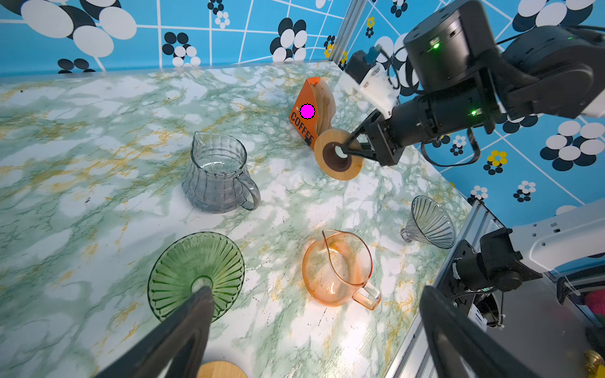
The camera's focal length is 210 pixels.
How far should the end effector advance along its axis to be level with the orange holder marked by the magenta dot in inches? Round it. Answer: about 18 in
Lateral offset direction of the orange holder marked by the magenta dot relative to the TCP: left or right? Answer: left
